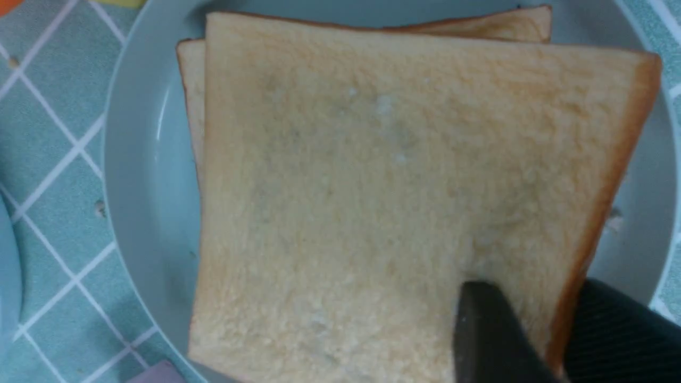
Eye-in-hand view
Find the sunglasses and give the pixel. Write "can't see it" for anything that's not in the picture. can't see it
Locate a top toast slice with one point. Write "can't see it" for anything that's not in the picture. (373, 202)
